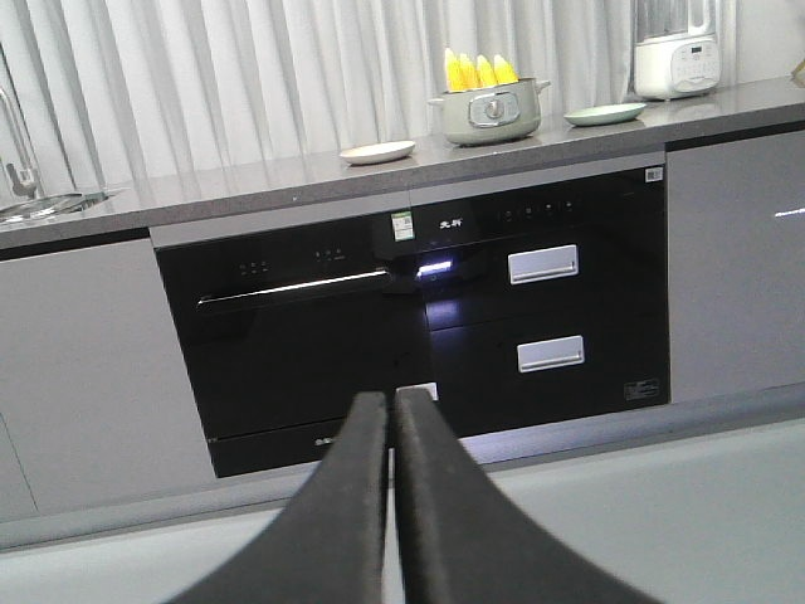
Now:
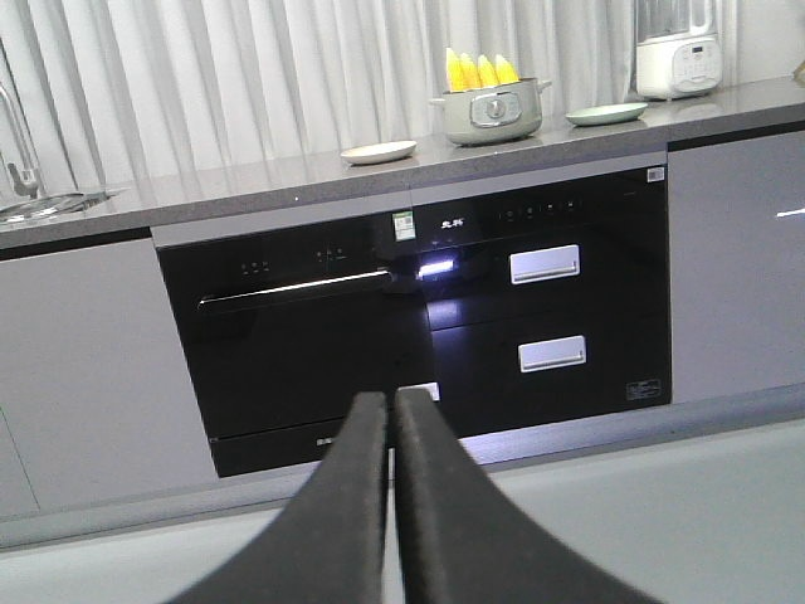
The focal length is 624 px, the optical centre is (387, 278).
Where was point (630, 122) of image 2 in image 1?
[629, 122]
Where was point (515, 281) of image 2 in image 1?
[514, 281]
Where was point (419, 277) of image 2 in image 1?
[418, 277]
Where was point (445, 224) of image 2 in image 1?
[444, 224]
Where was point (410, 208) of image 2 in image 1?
[409, 208]
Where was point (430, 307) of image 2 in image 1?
[429, 307]
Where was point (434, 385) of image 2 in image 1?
[433, 385]
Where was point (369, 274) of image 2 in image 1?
[368, 274]
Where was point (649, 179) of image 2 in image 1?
[648, 179]
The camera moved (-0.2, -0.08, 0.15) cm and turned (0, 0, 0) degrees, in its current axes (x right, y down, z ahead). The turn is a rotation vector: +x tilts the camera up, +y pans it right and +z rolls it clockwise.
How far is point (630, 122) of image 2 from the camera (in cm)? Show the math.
Same point in image 1: (629, 122)
Lens distortion: small
Corrected for the turn = (629, 122) rotated by (0, 0, 0) degrees = (629, 122)
Shift in x = 629 − 630 = -1 px, too small to triangulate
Estimated depth ≈ 150.3 cm
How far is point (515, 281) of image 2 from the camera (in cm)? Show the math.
Same point in image 1: (514, 281)
Lens distortion: small
Corrected for the turn = (514, 281) rotated by (0, 0, 0) degrees = (514, 281)
Shift in x = 514 − 515 = -1 px, too small to triangulate
Estimated depth ≈ 148.9 cm
